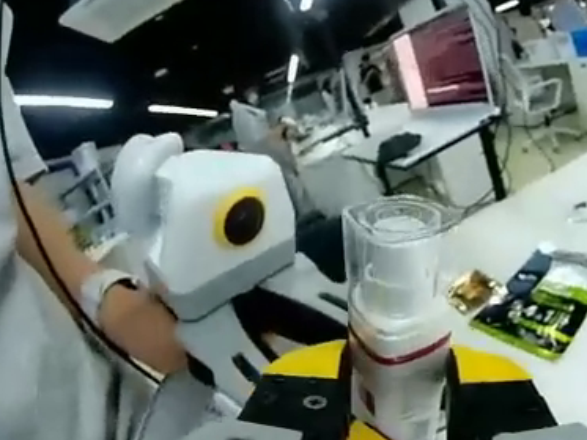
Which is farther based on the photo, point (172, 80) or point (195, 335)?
point (172, 80)

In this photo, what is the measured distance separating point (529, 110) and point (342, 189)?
5.908 feet

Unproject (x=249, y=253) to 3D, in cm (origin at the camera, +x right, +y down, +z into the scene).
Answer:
(-2.0, 1.5, 15.0)

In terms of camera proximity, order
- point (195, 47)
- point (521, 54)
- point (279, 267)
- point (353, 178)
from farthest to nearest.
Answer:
1. point (195, 47)
2. point (521, 54)
3. point (353, 178)
4. point (279, 267)

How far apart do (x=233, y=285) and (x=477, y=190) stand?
81.05 inches

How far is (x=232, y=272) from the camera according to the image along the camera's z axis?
14.7 cm

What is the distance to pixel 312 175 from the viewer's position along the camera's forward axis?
169.6 cm

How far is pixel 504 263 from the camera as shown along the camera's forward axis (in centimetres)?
35.3

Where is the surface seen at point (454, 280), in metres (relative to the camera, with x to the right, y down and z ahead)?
(0.199, 0.081, 0.382)

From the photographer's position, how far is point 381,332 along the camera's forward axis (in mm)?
89

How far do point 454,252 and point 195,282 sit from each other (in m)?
0.41

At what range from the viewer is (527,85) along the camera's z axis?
82.42 inches

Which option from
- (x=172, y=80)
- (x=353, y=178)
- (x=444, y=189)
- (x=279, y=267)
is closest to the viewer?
(x=279, y=267)

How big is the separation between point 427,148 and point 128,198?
1.762 ft

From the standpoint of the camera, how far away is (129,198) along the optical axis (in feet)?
0.45

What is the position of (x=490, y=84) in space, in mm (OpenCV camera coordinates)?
(363, -263, 514)

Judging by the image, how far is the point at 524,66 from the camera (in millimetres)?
2336

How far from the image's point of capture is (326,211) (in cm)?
172.9

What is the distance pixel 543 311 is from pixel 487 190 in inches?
74.14

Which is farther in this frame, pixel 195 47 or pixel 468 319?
pixel 195 47

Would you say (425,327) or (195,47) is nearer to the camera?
(425,327)

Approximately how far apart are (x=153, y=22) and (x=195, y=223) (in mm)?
3773

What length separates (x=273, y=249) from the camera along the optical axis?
0.531 feet
